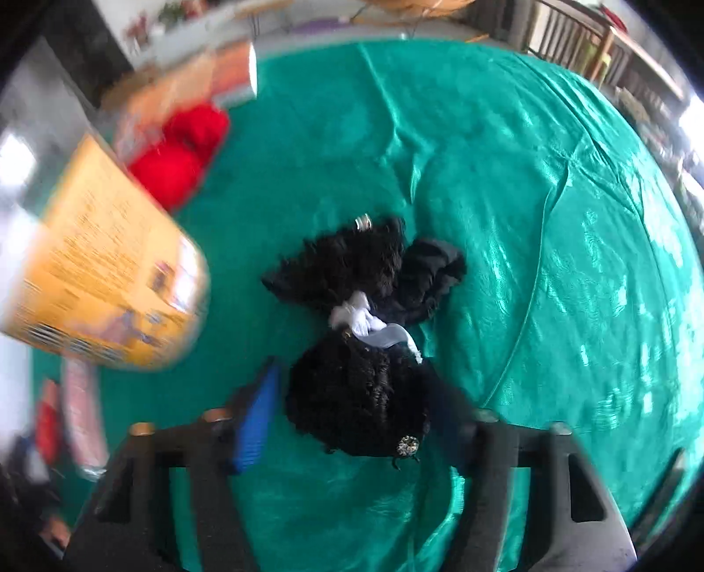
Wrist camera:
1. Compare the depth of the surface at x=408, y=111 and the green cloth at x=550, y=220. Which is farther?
The surface at x=408, y=111
